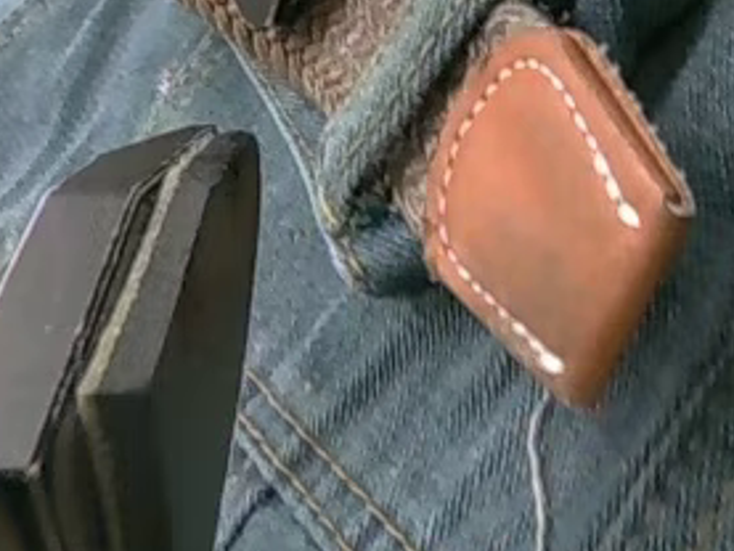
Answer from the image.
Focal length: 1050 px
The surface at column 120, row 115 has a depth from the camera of 22.9 centimeters.
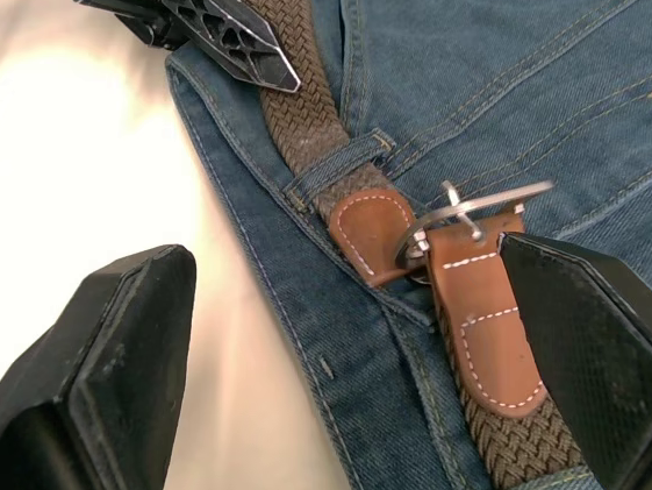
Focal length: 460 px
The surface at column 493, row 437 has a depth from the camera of 13.0 centimeters.
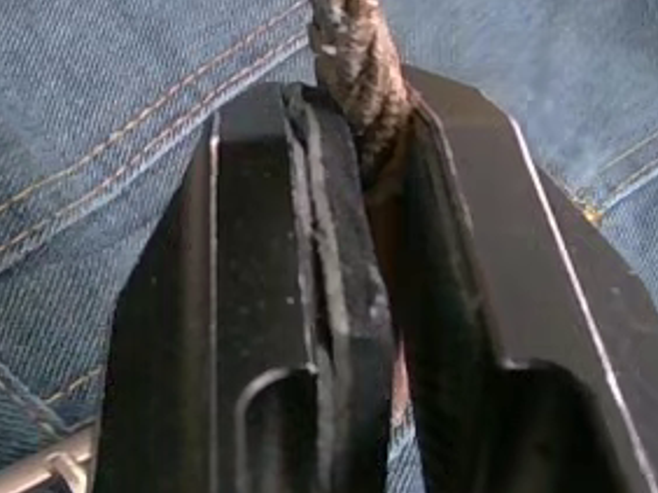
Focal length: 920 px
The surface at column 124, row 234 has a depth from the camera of 16.5 centimeters.
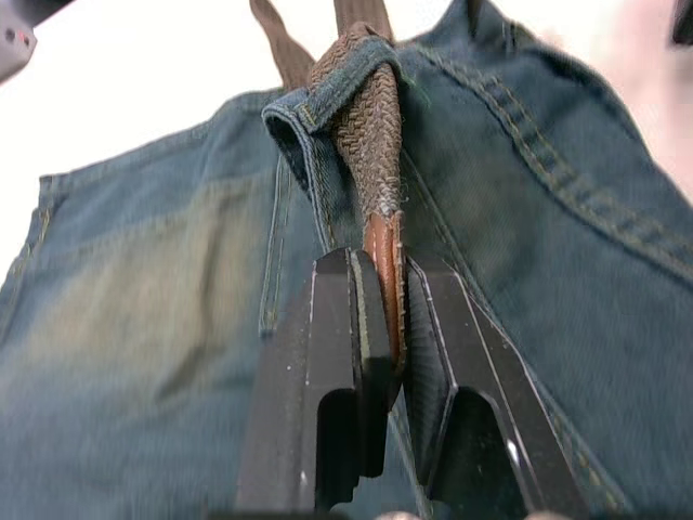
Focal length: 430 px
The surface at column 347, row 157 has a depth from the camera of 12.0 centimeters.
